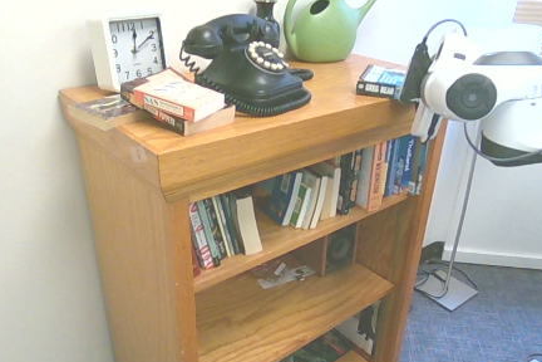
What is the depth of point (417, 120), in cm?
94.9
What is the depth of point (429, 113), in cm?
91.0
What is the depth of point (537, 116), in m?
0.761
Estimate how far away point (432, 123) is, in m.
0.898
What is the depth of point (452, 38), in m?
0.849
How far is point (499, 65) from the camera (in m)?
0.748
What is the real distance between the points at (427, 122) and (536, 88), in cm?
20.4
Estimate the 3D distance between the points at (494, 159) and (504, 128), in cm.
5.2
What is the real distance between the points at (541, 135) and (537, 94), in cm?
6.2
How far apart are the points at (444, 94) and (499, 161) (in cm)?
15.3
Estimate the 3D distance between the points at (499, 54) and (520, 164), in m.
0.172
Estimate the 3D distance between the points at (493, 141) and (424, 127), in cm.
15.0
